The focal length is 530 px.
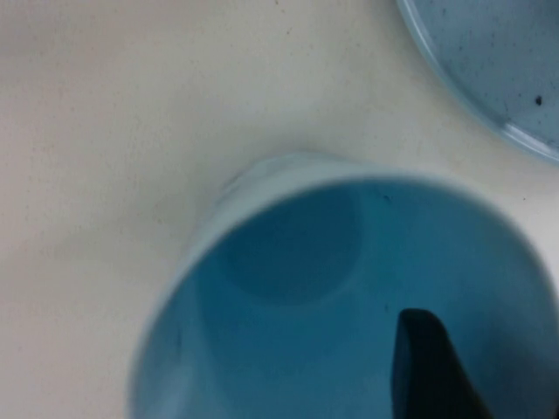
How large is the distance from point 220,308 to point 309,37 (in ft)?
0.32

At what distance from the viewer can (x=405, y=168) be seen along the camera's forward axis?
0.20m

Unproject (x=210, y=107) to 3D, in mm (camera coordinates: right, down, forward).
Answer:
(-23, -39, 188)

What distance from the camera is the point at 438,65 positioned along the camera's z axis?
0.19 meters

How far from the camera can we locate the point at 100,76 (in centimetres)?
18.2

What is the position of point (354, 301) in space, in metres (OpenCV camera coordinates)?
(0.027, 0.029, 0.181)

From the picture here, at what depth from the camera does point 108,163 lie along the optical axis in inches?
7.49

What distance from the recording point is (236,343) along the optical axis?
0.17 meters

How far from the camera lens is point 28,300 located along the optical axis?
0.20 metres

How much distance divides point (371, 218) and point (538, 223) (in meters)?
0.07

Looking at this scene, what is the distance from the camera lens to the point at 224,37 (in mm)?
183

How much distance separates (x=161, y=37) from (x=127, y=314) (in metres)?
0.10

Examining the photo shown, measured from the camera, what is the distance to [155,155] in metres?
0.19

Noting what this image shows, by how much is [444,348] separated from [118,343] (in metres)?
0.15

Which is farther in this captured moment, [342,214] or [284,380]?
[342,214]

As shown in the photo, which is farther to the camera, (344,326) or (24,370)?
(24,370)

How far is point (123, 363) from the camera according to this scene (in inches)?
8.33

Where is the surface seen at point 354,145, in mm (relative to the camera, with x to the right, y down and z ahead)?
(29, -27, 196)

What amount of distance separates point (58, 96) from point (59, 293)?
0.07 metres

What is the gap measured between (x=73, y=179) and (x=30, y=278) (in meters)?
0.04
